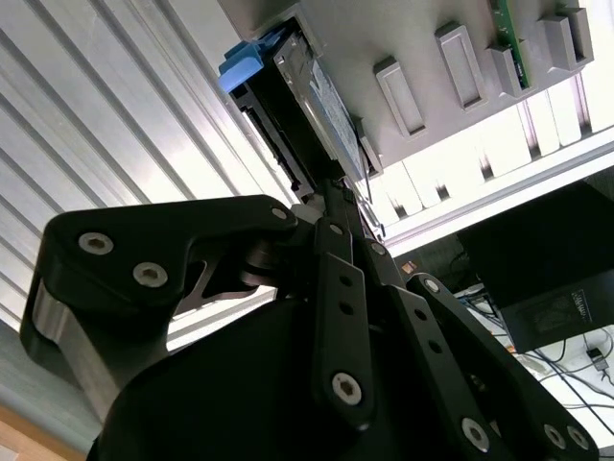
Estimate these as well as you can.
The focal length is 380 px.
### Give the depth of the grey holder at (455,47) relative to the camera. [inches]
Depth: 10 inches.

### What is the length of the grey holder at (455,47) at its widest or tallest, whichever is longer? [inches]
Roughly 2 inches at its longest.

